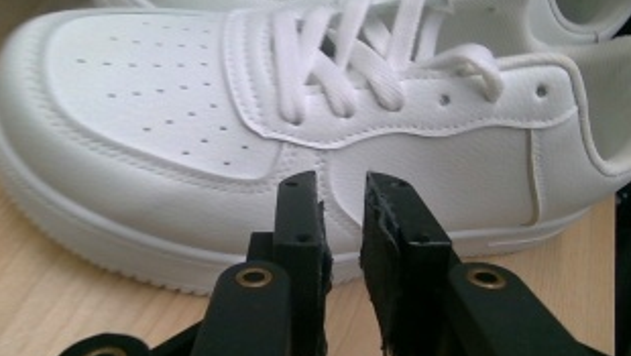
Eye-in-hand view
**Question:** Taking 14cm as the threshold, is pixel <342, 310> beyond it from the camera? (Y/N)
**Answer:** Y

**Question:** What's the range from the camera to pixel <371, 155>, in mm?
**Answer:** 147mm

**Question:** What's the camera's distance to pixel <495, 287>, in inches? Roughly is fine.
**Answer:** 3in

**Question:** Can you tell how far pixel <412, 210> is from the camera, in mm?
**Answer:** 88mm

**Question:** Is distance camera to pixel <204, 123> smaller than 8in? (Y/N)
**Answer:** Y

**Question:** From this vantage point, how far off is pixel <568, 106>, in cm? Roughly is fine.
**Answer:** 16cm

